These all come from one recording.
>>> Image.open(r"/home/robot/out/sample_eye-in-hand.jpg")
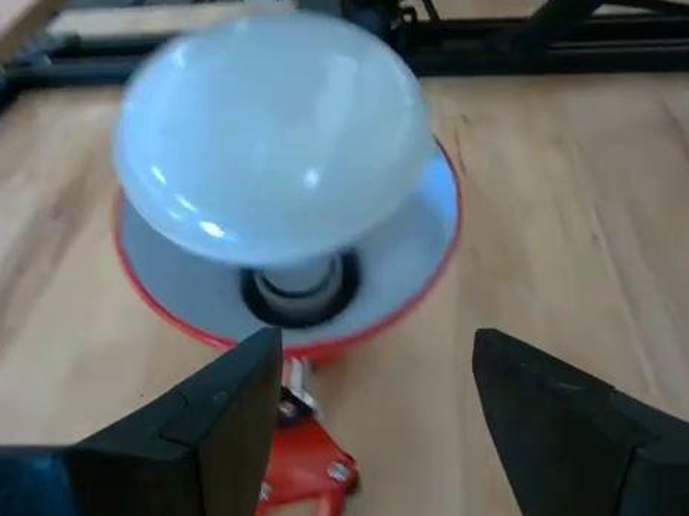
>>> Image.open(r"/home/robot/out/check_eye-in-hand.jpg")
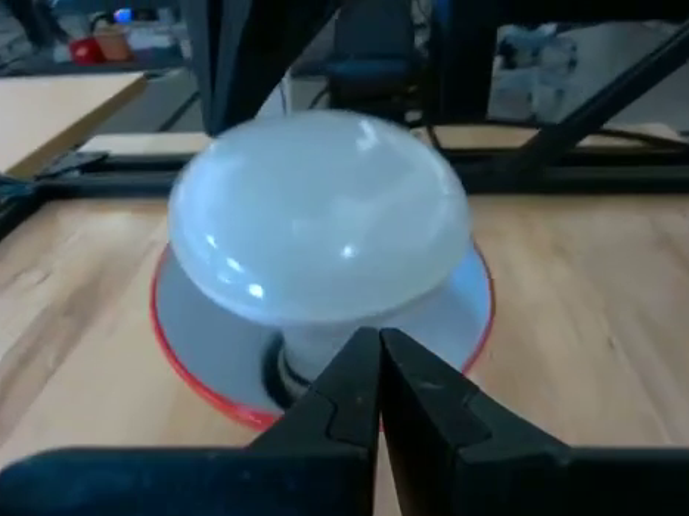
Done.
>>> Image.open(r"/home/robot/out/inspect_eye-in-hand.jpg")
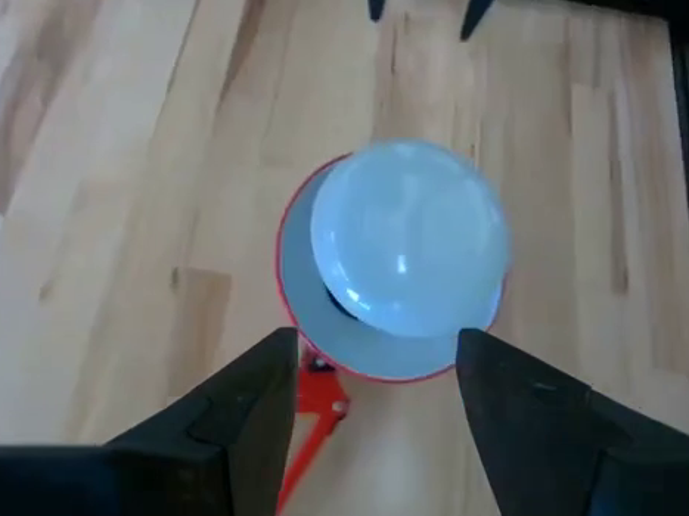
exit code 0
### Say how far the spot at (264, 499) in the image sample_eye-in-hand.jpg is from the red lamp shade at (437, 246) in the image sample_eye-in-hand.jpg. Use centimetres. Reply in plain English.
The distance is about 14.5 cm.

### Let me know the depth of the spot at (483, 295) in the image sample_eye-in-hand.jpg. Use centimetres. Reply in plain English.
I'd say 29.6 cm.

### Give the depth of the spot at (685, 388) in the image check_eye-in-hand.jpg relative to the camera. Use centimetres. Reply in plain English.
The depth is 28.6 cm.

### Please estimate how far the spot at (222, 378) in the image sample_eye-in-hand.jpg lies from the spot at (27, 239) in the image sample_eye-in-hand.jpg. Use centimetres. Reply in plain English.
It comes to 35.6 cm.

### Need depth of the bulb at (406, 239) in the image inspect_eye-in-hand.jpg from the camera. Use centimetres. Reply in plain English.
Estimated at 21.3 cm.

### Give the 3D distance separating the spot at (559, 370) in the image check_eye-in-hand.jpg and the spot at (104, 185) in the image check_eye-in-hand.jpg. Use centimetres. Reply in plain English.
Around 47.5 cm.

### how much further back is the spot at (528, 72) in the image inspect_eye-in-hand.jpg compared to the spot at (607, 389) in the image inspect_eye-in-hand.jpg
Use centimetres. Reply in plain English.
9.5 cm.

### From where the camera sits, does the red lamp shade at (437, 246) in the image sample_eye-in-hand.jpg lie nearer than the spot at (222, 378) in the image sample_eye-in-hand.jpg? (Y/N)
N

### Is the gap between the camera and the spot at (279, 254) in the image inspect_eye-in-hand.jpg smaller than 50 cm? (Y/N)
Y

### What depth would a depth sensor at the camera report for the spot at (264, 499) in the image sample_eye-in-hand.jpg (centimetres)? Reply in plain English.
The spot at (264, 499) in the image sample_eye-in-hand.jpg sits about 22.2 cm away.

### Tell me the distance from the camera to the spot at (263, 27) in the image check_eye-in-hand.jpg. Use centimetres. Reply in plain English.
I'd say 18.3 cm.

